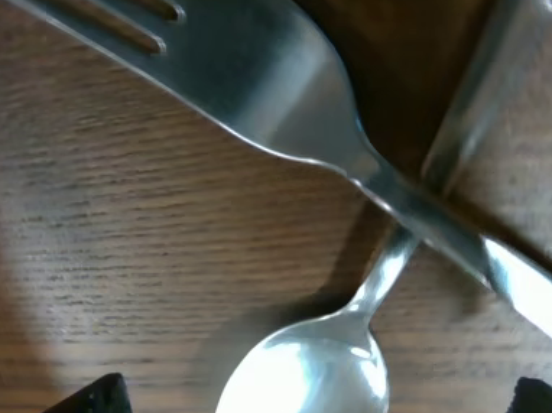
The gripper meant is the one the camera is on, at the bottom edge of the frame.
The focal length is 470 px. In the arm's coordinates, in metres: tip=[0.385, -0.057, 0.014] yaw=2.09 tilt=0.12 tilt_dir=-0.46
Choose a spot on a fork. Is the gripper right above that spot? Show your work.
Fork: at (244, 62)
Spot straight below the gripper: (327, 334)
Gap right in the image: about -0.015 m
Gap up in the image: about 0.062 m
Image right, in the arm's axes = (cos(yaw), sin(yaw)) = (cos(2.09), sin(2.09)) = (-0.496, 0.868)
Image up, in the arm's axes = (-sin(yaw), cos(yaw)) = (-0.868, -0.496)
Move = gap right * image right + gap up * image up = -0.015 * (-0.496, 0.868) + 0.062 * (-0.868, -0.496) = (-0.046, -0.044) m
New position = tip + move = (0.385, -0.057) + (-0.046, -0.044) = (0.339, -0.101) m
Distance to move = sqrt((-0.046)^2 + (-0.044)^2) = 0.064 m
Lined up (within 0.02 m)? 0.064 >= 0.02, so no
